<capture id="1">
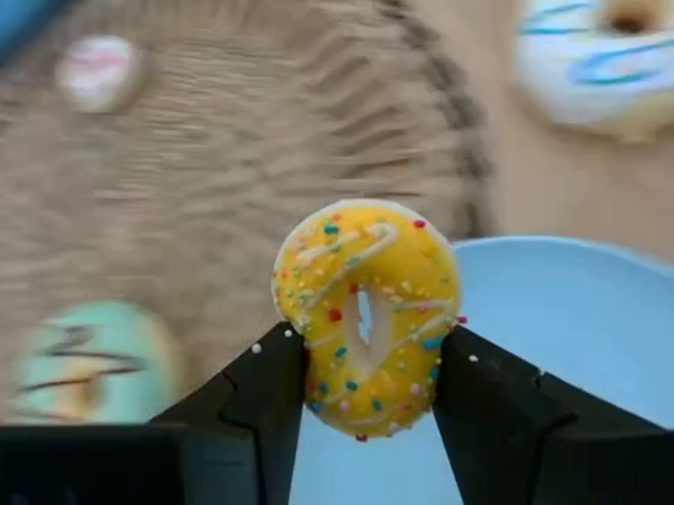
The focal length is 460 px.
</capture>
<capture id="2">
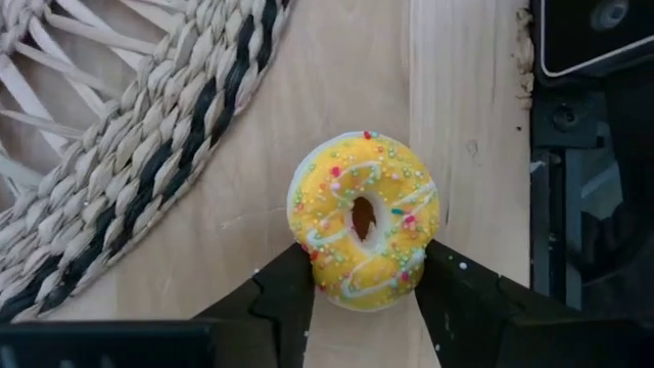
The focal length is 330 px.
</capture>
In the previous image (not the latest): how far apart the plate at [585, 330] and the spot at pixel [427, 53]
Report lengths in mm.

distance from the plate at [585, 330] to the spot at pixel [427, 53] is roughly 137 millimetres

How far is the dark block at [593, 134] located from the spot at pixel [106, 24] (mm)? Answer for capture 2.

The actual distance between the dark block at [593, 134] and the spot at pixel [106, 24] is close to 152 millimetres.

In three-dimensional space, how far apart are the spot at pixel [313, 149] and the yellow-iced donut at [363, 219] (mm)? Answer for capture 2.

The distance of the spot at pixel [313, 149] from the yellow-iced donut at [363, 219] is about 28 millimetres.

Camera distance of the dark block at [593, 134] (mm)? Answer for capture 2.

The dark block at [593, 134] is at a depth of 101 millimetres.

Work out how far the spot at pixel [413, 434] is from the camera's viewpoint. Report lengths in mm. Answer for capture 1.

Judging by eye, the spot at pixel [413, 434] is 166 millimetres from the camera.

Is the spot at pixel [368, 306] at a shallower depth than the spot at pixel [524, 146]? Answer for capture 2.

Yes

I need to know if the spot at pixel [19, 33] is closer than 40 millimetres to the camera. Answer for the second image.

No

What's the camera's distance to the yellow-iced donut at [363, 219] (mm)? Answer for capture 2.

The estimated depth of the yellow-iced donut at [363, 219] from the camera is 94 millimetres.

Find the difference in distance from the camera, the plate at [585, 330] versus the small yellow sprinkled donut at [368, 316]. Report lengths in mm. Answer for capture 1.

The depth offset of the plate at [585, 330] relative to the small yellow sprinkled donut at [368, 316] is 58 millimetres.

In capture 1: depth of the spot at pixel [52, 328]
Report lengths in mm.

Seen from the camera, the spot at pixel [52, 328] lies at a depth of 199 millimetres.

